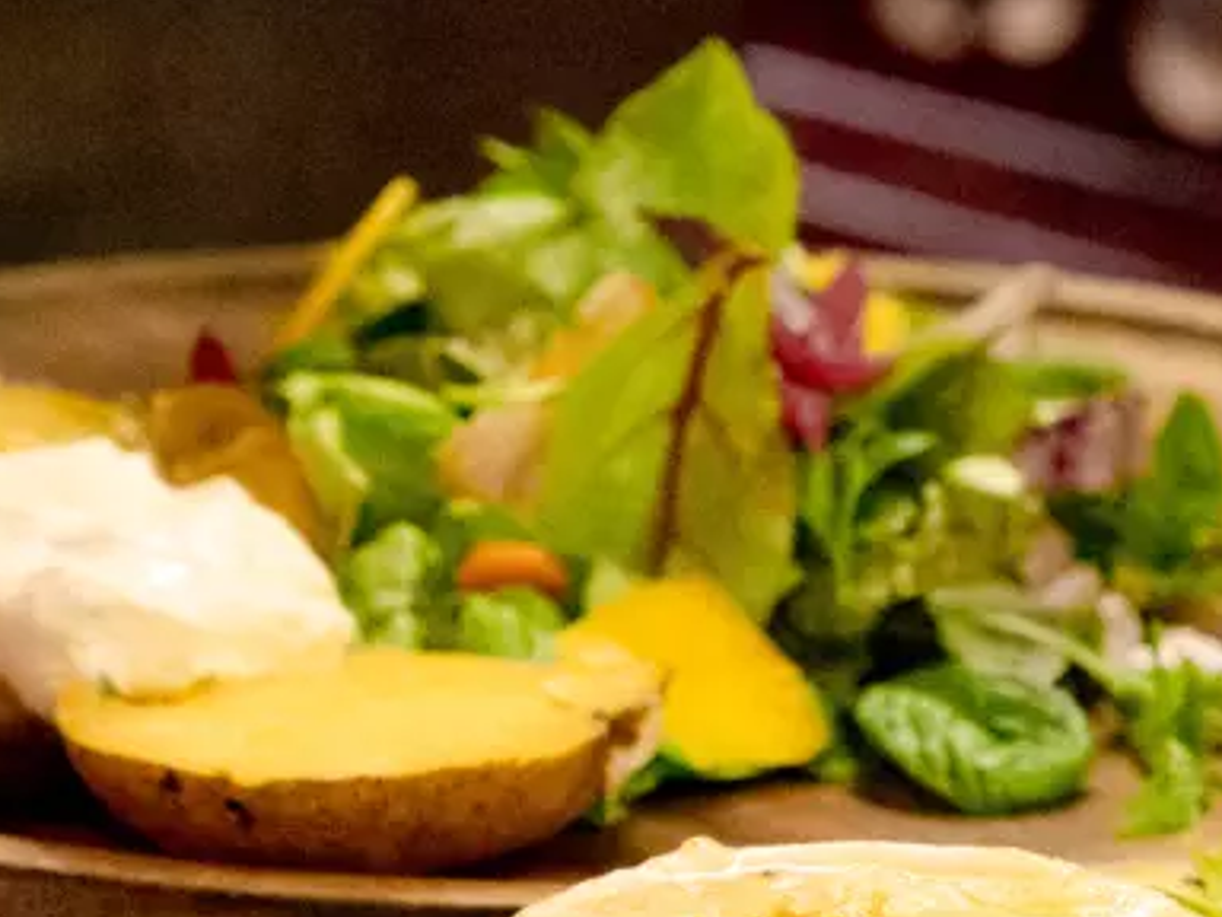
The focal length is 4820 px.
Measured end to end, the baked potato half @ (358, 762) is approximately 82 mm.
The distance from the camera to the baked potato half @ (358, 762) is 686 mm.
